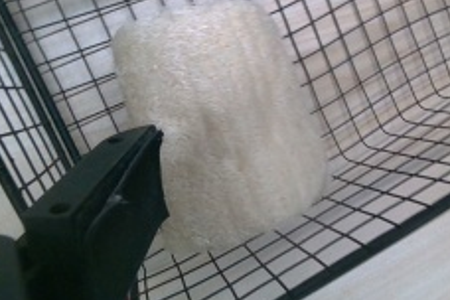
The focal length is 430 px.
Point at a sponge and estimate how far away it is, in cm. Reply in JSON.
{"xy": [220, 123], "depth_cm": 13.1}
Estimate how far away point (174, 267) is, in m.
0.19
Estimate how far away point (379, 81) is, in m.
0.22
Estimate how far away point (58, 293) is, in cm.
6.5
